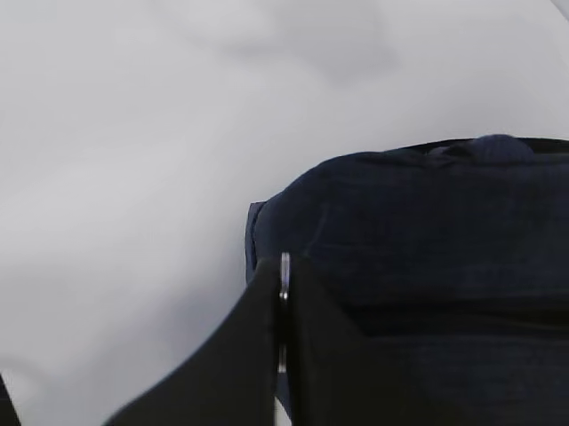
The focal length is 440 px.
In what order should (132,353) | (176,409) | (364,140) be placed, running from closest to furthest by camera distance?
1. (176,409)
2. (132,353)
3. (364,140)

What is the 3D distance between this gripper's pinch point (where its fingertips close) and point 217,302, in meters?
0.214

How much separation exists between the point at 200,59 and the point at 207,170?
107 millimetres

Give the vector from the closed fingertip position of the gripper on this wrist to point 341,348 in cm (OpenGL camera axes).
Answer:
(1.1, -0.1, 4.5)

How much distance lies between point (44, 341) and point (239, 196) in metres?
0.169

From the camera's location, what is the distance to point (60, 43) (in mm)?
379

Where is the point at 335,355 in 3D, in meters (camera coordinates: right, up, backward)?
(0.008, -0.027, -0.074)

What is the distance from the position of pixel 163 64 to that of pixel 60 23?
9.8 centimetres

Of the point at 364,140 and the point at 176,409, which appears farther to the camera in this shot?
the point at 364,140

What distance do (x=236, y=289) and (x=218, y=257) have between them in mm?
28

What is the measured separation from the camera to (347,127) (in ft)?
1.256

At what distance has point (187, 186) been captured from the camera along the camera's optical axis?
0.349 m

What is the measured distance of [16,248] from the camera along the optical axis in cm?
31.9

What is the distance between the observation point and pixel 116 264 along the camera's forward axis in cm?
32.3

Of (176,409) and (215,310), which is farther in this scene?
(215,310)

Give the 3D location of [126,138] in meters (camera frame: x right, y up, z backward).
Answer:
(-0.130, 0.048, -0.357)

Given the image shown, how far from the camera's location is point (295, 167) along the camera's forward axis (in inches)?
14.36

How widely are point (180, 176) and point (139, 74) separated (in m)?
0.102

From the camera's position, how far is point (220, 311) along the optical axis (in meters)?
0.321

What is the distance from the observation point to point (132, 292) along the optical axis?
31.9 cm

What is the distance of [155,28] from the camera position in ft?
1.295

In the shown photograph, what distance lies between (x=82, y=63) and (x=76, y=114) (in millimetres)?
50

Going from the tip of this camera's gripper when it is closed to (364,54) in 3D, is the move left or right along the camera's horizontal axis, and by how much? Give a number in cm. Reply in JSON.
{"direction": "right", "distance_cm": 7.5}

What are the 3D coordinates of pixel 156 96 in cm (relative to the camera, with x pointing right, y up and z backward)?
(-11.0, 8.6, -37.2)

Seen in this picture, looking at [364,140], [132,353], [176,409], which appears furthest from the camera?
[364,140]

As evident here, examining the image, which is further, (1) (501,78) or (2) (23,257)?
(1) (501,78)

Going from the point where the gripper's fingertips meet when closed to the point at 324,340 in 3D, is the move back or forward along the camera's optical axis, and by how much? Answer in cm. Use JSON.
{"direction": "back", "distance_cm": 4.3}
